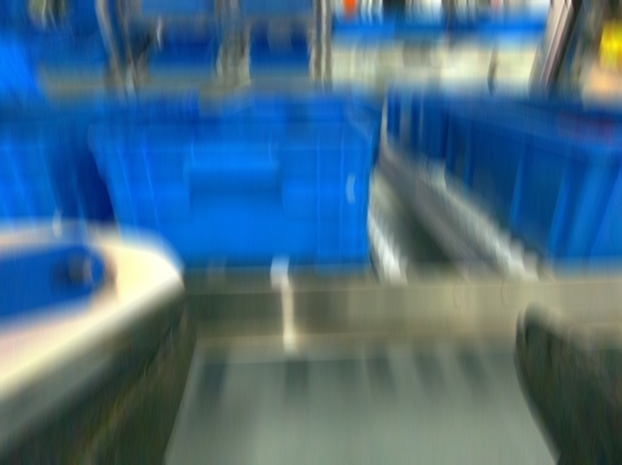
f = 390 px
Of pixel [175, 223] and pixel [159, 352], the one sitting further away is pixel [175, 223].
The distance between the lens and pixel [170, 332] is 0.087 m.
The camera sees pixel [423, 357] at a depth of 0.810 m.
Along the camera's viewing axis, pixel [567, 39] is 0.997 m out.
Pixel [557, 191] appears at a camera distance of 0.464 m.
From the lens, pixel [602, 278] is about 0.443 m away.
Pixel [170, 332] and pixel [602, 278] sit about 0.509 m from each other.
